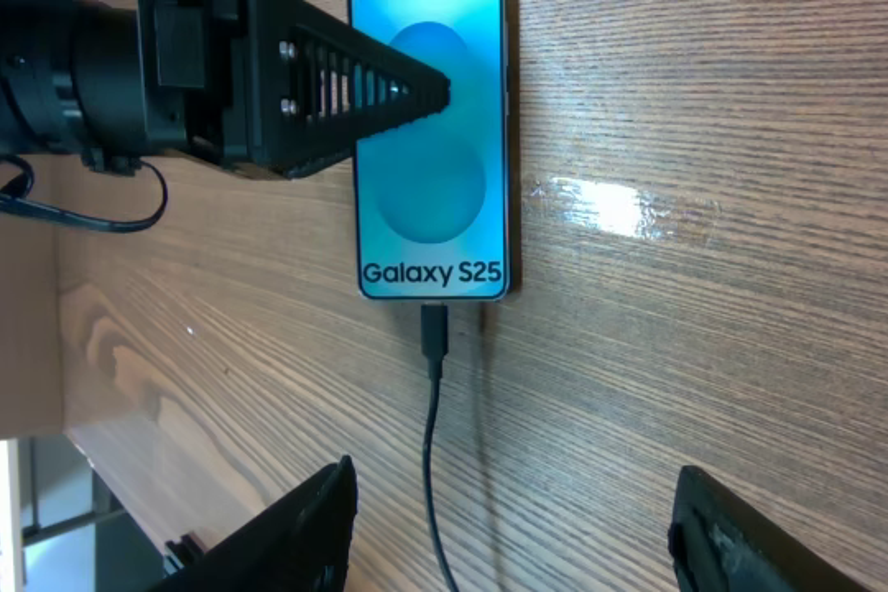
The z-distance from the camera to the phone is 23.3 centimetres.
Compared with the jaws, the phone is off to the left.
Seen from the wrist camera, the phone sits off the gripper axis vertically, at 2.5 centimetres up.
